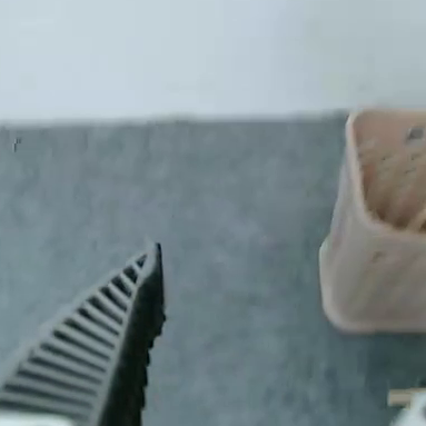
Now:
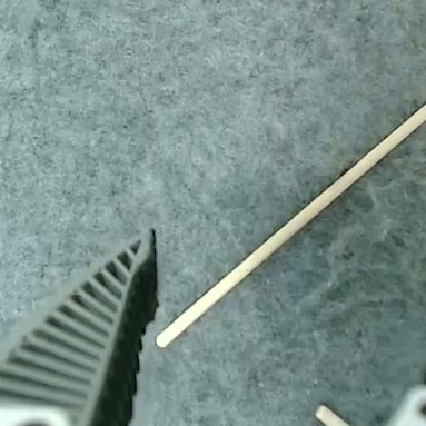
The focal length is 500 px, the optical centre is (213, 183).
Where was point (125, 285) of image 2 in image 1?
on the gripper
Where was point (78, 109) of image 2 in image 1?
out of view
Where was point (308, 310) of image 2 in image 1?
out of view
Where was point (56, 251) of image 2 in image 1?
out of view
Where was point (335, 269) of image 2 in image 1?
out of view
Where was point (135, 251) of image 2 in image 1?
on the gripper
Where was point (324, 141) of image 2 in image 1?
out of view
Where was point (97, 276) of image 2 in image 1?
on the gripper
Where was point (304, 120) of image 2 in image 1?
out of view
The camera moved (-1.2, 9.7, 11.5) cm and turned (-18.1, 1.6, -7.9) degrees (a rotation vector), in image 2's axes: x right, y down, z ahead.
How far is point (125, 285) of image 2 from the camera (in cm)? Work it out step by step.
In image 1: it moves with the camera, so can't triangulate
Depth ≈ 10.7 cm
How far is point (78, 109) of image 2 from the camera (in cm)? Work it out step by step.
In image 1: out of view, so can't triangulate
Depth ≈ 22.3 cm
